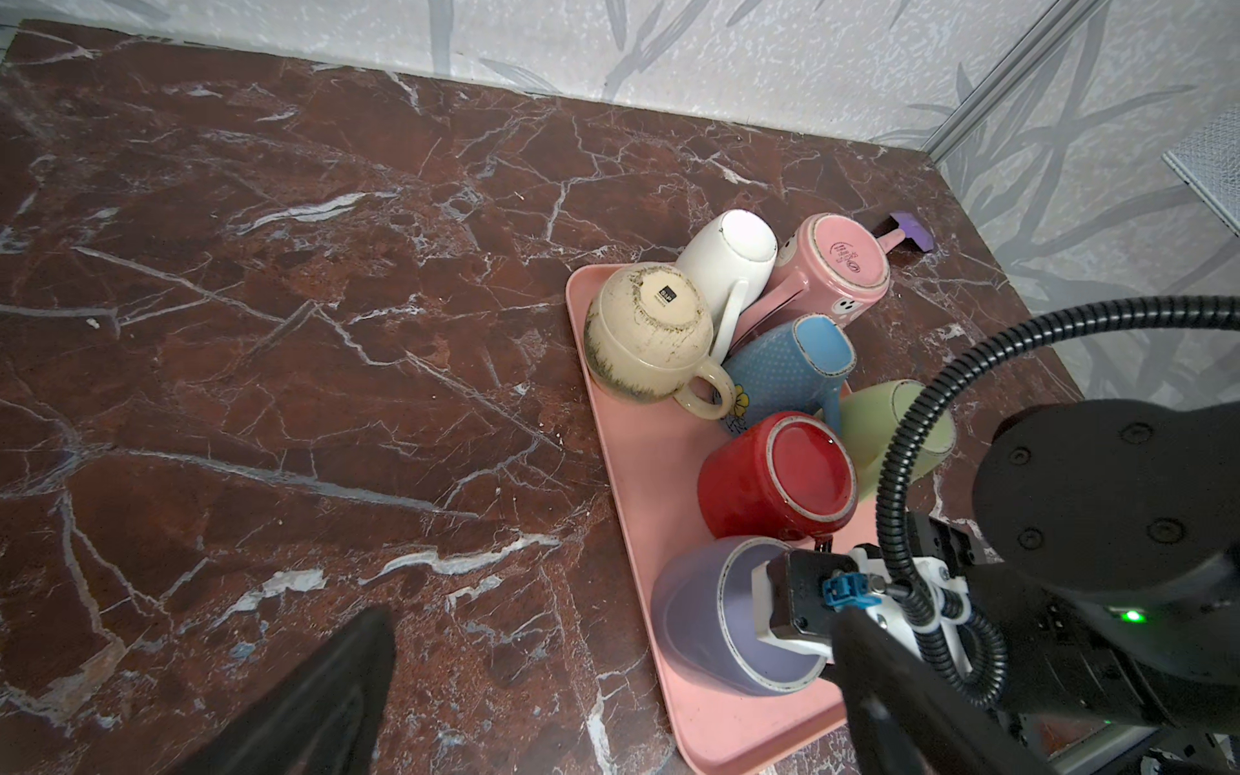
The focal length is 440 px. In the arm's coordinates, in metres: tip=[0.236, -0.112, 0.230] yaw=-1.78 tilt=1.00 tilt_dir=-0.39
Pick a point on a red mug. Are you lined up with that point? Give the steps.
Red mug: at (779, 476)
Where the gripper would land if it went straight down: (517, 642)
Error right in the picture: about 0.153 m
Error up in the picture: about 0.089 m
Picture right, in the arm's axes = (cos(yaw), sin(yaw)) = (cos(-1.78), sin(-1.78)) = (-0.208, -0.978)
Picture up, in the arm's axes = (-sin(yaw), cos(yaw)) = (0.978, -0.208)
Move = error right * picture right + error up * picture up = 0.153 * (-0.208, -0.978) + 0.089 * (0.978, -0.208) = (0.055, -0.168) m
New position = tip + move = (0.236, -0.112) + (0.055, -0.168) = (0.291, -0.280) m
Distance to move = sqrt(0.055^2 + (-0.168)^2) = 0.177 m
Lined up (within 0.02 m)? 0.177 >= 0.02, so no
